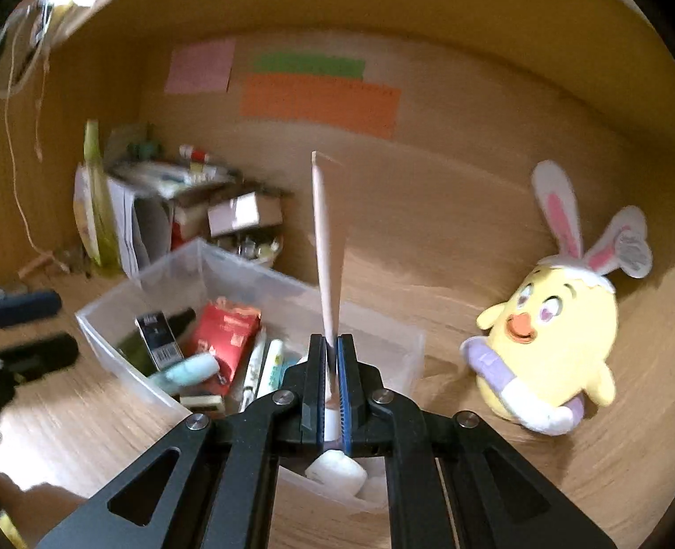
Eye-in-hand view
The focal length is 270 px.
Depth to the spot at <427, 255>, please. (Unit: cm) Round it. ~33cm
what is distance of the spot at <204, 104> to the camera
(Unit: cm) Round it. ~32cm
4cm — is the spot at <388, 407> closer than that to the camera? nope
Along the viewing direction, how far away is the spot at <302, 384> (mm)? ~87mm
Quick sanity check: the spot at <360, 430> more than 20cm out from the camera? nope
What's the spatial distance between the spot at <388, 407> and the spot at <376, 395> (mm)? ~7mm
